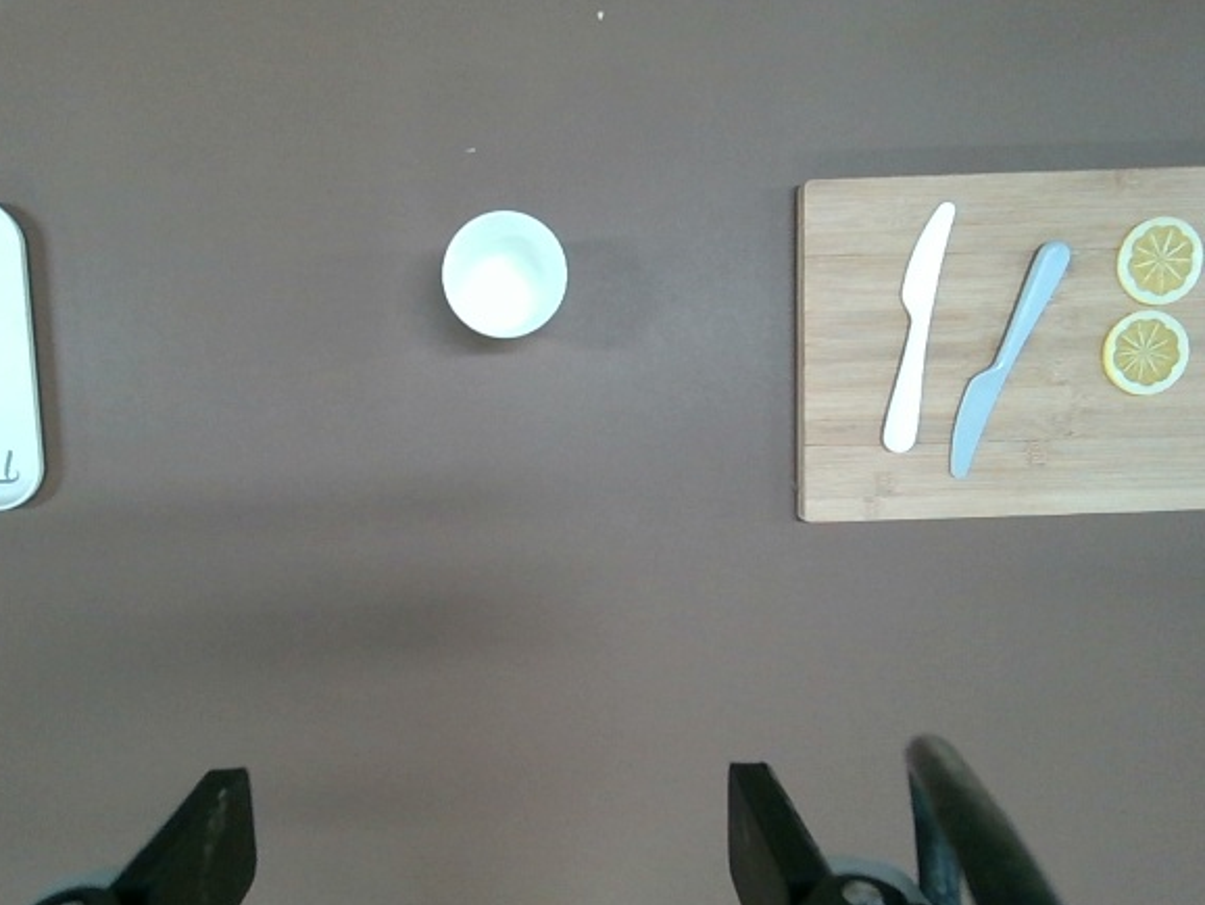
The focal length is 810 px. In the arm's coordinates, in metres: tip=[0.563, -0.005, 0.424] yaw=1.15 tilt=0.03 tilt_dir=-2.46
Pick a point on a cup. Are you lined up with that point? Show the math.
Cup: pixel (503, 270)
Where the gripper would land: (537, 504)
Gap right in the picture ~ -0.022 m
Gap up in the picture ~ 0.166 m
Picture right, in the arm's axes = (cos(yaw), sin(yaw)) = (cos(1.15), sin(1.15)) = (0.408, 0.913)
Picture up, in the arm's axes = (-sin(yaw), cos(yaw)) = (-0.913, 0.408)
Move = gap right * picture right + gap up * picture up = -0.022 * (0.408, 0.913) + 0.166 * (-0.913, 0.408) = (-0.161, 0.048) m
Goal = tip + move = (0.563, -0.005) + (-0.161, 0.048) = (0.402, 0.043) m
Distance to move = sqrt((-0.161)**2 + 0.048**2) = 0.168 m
Lined up (within 0.02 m)? 0.168 >= 0.02, so no
